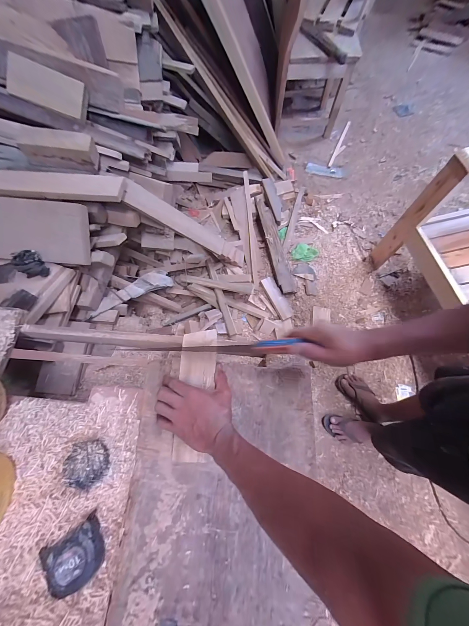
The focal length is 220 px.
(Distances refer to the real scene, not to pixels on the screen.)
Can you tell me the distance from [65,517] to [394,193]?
7.457 ft

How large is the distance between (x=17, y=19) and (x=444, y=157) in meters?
2.499

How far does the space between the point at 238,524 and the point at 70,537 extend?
292 millimetres

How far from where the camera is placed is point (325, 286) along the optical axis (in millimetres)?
1320

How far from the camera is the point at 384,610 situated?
151 mm

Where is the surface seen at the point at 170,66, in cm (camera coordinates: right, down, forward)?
(-30.7, -118.9, 106.3)

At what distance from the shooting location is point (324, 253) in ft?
4.565

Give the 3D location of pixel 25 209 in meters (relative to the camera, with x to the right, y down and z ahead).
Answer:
(-0.693, -0.344, 0.730)

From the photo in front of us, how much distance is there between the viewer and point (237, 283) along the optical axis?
1.132 metres

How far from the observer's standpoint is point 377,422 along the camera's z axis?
1069 mm

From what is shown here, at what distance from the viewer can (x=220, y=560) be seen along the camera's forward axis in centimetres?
37.4

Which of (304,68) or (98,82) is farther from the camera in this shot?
(304,68)

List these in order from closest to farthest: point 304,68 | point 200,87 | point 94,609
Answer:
point 94,609
point 200,87
point 304,68

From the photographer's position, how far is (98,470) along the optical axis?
423 mm

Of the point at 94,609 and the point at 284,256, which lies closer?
the point at 94,609

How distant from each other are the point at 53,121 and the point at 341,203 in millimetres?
1639

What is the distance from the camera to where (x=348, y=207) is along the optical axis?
1.583m

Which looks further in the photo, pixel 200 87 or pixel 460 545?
pixel 200 87

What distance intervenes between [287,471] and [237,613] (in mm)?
296

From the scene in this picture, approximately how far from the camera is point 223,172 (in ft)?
4.793

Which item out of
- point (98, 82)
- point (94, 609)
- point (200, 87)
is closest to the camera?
point (94, 609)

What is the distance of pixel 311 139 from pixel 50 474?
244.5 centimetres

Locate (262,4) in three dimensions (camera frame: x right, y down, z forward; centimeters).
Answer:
(14.6, -163.7, 117.0)
